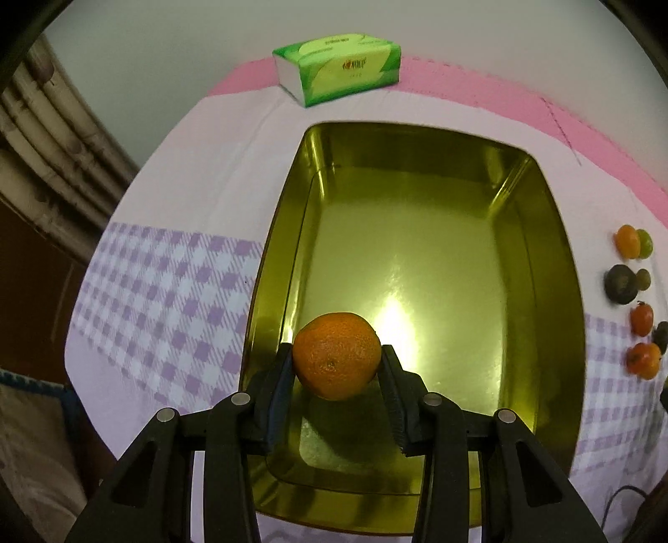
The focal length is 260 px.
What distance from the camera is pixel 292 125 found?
23.2 centimetres

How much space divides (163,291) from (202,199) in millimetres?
90

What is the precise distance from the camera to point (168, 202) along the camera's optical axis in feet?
0.69

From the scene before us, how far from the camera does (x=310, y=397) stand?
0.14 meters

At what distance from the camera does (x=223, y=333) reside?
0.519 ft

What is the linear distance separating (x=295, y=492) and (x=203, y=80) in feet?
2.27

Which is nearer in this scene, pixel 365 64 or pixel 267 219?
pixel 267 219

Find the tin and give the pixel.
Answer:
(560, 259)

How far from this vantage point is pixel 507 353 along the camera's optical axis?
0.443 feet

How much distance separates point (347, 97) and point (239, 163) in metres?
0.15

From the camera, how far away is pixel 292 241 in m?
0.16

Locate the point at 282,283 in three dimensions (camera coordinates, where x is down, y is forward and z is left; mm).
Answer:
(1, 145, 30)

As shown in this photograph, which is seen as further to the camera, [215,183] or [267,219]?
[215,183]

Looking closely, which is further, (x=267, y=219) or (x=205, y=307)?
(x=267, y=219)

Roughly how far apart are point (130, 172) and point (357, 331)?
3.579ft

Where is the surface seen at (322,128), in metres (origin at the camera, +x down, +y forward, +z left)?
(-0.107, 0.158, 0.009)

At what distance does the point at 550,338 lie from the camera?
0.12 m

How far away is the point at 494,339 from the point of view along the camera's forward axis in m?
0.14
